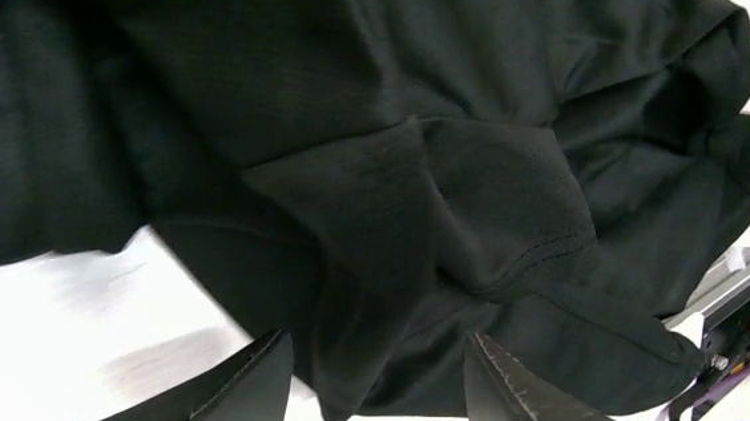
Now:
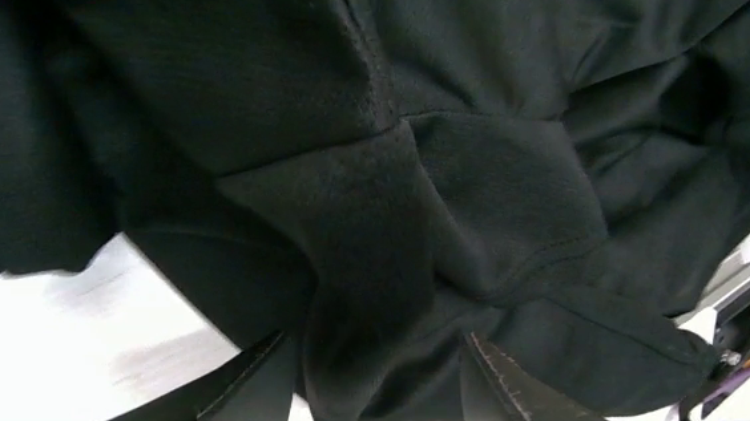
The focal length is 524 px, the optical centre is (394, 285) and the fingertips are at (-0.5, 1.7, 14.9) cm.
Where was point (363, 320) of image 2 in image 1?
[368, 311]
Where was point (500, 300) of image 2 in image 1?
[496, 295]
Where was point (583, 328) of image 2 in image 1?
[574, 326]
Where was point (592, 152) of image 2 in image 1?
[581, 158]
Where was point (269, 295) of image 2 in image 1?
[278, 288]
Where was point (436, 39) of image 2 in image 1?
[438, 51]
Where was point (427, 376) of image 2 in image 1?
[426, 368]
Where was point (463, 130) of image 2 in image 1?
[462, 134]
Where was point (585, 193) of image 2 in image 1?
[575, 194]
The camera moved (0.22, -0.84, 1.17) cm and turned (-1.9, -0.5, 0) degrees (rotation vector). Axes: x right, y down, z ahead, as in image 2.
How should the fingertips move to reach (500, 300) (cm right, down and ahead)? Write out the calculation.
Same point in image 1: (496, 295)
Lens distortion: small
Corrected for the turn = (496, 295) rotated by (1.9, 0.5, 0) degrees = (501, 278)
Parallax in y = 278 - 300 = -22 px
Pixels from centre = 278 - 285 = -7 px
Depth = (focal length · move down - pixels from centre · move ahead) / parallax = (524 · (-0.84) - (-7) · 1.17) / (-22) = (-440.16 - (-8.19)) / (-22) = -431.97 / (-22) = 19.6 cm
Right of the camera = (x - centre x) · depth / focal length = (500 - 394) · 19.6 / 524 = 4.0 cm
Down from the camera = (y - centre y) · depth / focal length = (300 - 285) · 19.6 / 524 = 0.6 cm
From the fingertips = (right, down, depth) - fingertips = (4.0, 0.6, 19.6) - (-0.5, 1.7, 14.9) = (4.5, -1.1, 4.7) cm
Between the fingers? no
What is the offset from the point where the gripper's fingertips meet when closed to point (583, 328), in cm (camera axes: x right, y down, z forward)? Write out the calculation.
Same point in image 1: (574, 326)
Lens distortion: small
Corrected for the turn = (574, 326) rotated by (1.9, 0.5, 0) degrees = (579, 309)
Parallax in y = 309 - 328 = -19 px
Pixels from centre = 309 - 285 = 24 px
Depth = (focal length · move down - pixels from centre · move ahead) / parallax = (524 · (-0.84) - 24 · 1.17) / (-19) = (-440.16 - 28.08) / (-19) = -468.24 / (-19) = 24.6 cm
Right of the camera = (x - centre x) · depth / focal length = (583 - 394) · 24.6 / 524 = 8.9 cm
Down from the camera = (y - centre y) · depth / focal length = (328 - 285) · 24.6 / 524 = 2.0 cm
From the fingertips = (right, down, depth) - fingertips = (8.9, 2.0, 24.6) - (-0.5, 1.7, 14.9) = (9.4, 0.3, 9.7) cm
Between the fingers? no
